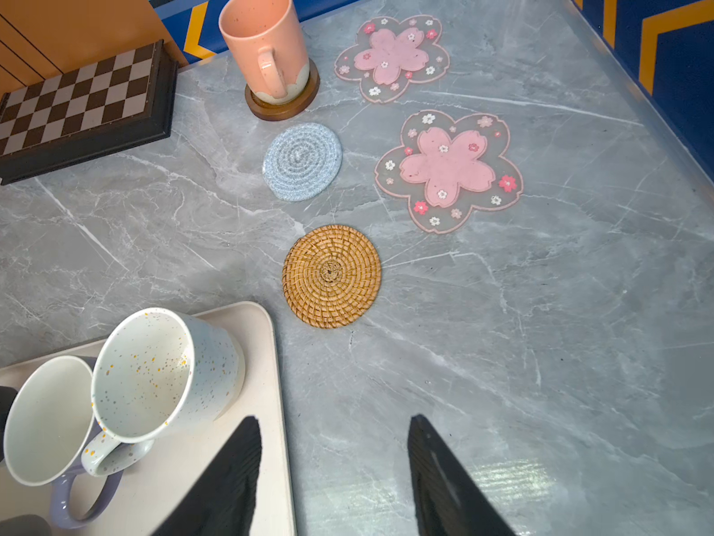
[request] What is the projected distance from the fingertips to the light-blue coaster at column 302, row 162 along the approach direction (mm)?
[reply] 327 millimetres
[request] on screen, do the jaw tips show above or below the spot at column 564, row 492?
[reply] above
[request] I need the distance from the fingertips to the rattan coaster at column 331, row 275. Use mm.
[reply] 228 millimetres
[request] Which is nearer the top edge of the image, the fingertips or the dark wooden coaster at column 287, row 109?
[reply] the dark wooden coaster at column 287, row 109
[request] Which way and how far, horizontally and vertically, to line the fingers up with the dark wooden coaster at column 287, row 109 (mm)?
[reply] left by 58 millimetres, up by 74 millimetres
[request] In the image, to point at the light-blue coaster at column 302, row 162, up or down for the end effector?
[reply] up
